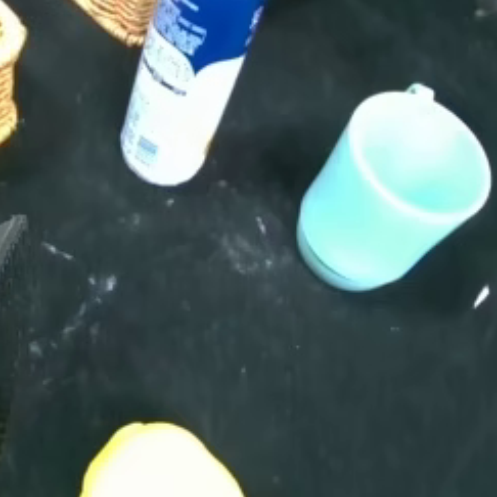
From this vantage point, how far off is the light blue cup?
Approximately 339 millimetres

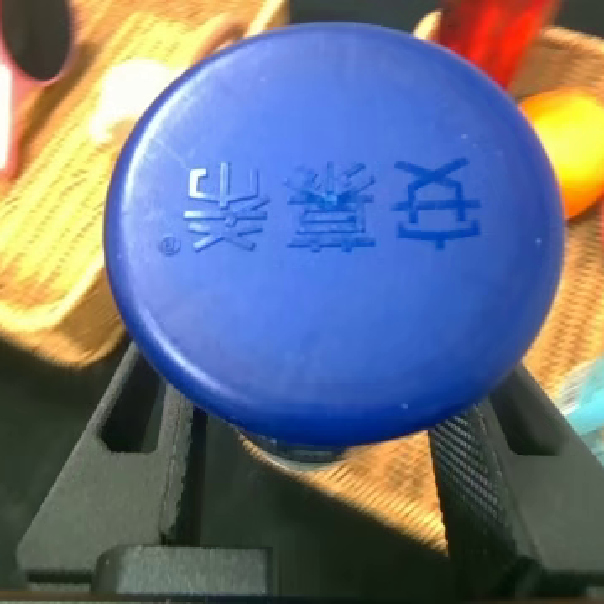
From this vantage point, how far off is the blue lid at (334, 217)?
Approximately 67 millimetres

